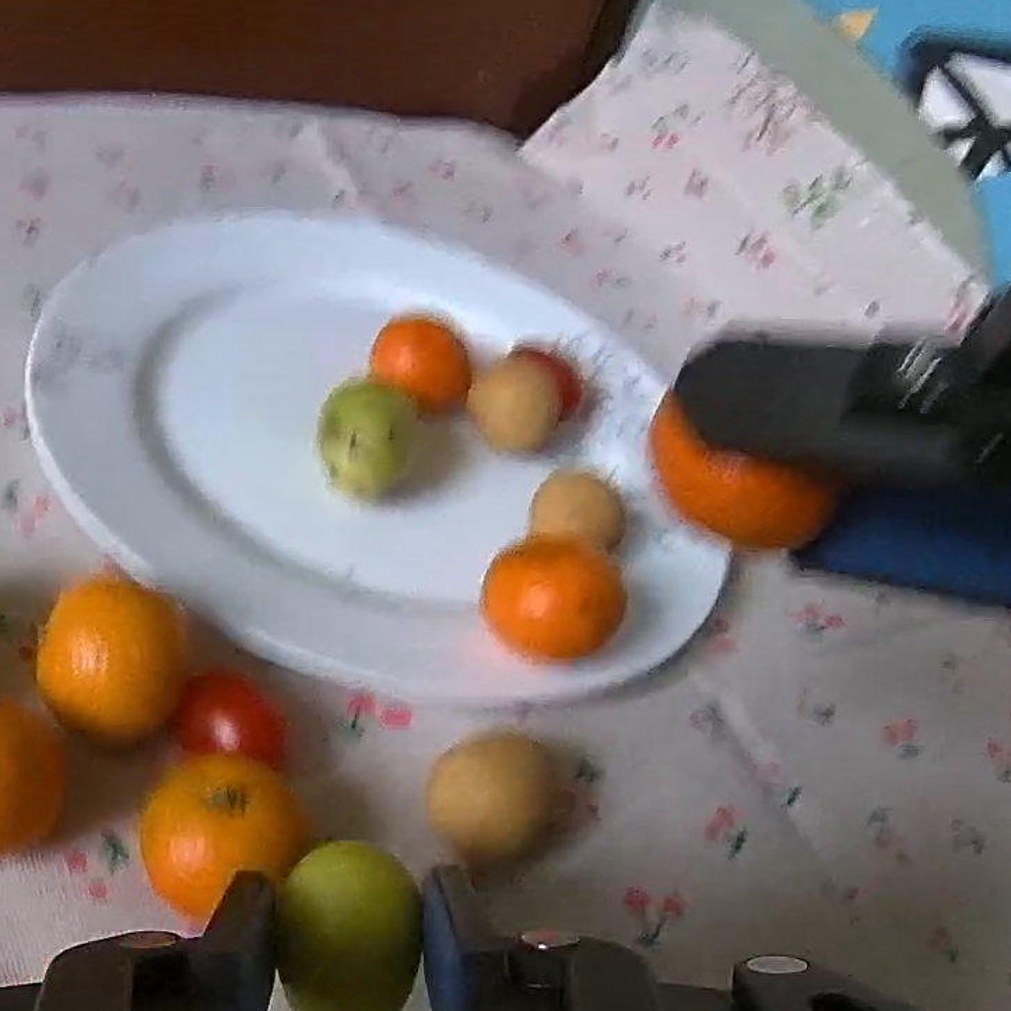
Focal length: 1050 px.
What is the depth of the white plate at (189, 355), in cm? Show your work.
Real size ≈ 19.9 cm
Edges: (31, 349), (725, 570)
Size in pixels = √((725 - 31)² + (570 - 349)²) = 728 px
Depth = focal length × real size / size in pixels = 1050 × 19.9 / 728 = 28.7 cm
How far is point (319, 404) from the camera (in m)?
0.292
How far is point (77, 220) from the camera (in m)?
0.332
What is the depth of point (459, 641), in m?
0.239
